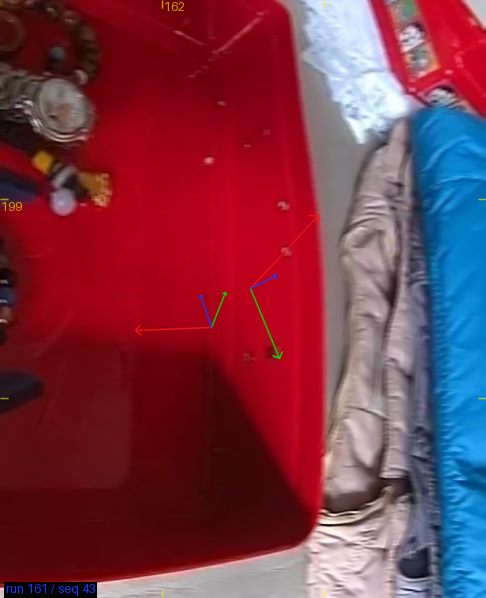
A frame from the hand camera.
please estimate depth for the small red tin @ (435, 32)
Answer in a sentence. The small red tin @ (435, 32) lies at roughly 36.8 centimeters from the camera.
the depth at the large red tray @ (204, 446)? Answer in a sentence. In camera coordinates, the large red tray @ (204, 446) has a depth of 20.9 centimeters.
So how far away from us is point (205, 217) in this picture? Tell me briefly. The range from the camera to point (205, 217) is 23.9 centimeters.
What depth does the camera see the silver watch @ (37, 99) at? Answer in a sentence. The camera is separated from the silver watch @ (37, 99) by 16.9 centimeters.
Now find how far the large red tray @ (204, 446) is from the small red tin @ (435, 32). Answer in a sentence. Measured in 3D, the distance from the small red tin @ (435, 32) to the large red tray @ (204, 446) is 39.0 centimeters.
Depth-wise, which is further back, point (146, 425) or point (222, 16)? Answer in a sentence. Between point (146, 425) and point (222, 16), the greater distance from the camera belongs to point (222, 16).
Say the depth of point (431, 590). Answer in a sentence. Relative to the camera, point (431, 590) sits at a depth of 23.8 centimeters.
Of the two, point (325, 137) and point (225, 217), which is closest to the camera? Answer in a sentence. When point (325, 137) and point (225, 217) are compared by distance to the camera, the closer is point (225, 217).
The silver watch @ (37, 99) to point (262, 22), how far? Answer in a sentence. The real-world distance between the silver watch @ (37, 99) and point (262, 22) is approximately 12.8 centimeters.
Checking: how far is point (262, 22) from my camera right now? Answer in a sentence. Relative to the camera, point (262, 22) sits at a depth of 22.7 centimeters.
